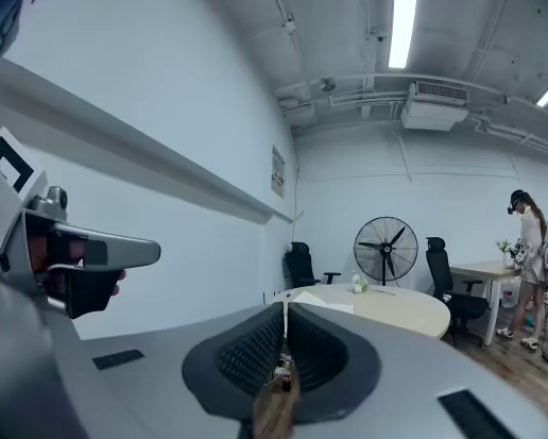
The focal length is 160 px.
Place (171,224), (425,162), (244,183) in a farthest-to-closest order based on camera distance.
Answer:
(425,162) > (244,183) > (171,224)

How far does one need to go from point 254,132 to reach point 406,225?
6.674ft

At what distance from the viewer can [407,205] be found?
191.2 centimetres

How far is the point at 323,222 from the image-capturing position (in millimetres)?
2345

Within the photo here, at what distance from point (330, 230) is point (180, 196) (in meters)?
2.01

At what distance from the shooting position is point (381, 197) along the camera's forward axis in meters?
2.08

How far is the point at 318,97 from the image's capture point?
196.4cm

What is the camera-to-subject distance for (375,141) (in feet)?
7.24

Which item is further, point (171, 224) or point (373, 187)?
point (373, 187)

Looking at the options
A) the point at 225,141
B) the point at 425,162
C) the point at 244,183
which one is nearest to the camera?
the point at 225,141

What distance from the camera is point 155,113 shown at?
1.801 ft

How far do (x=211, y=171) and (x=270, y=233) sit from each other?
3.586 ft

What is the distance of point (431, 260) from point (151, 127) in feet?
8.15

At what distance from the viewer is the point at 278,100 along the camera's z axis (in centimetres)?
200.4

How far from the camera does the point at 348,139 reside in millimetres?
2376

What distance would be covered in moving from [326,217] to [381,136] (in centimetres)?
172.0

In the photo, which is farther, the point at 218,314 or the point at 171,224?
the point at 218,314

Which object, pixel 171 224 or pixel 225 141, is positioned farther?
pixel 225 141

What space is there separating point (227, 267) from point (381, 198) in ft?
7.43

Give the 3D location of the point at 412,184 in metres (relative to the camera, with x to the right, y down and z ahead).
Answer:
(2.119, -0.540, 1.913)

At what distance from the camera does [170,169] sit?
80.9 centimetres

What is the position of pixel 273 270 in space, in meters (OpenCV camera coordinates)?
(-0.010, 0.607, 1.852)

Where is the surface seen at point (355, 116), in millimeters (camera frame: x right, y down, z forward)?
(1406, -1829, 2306)
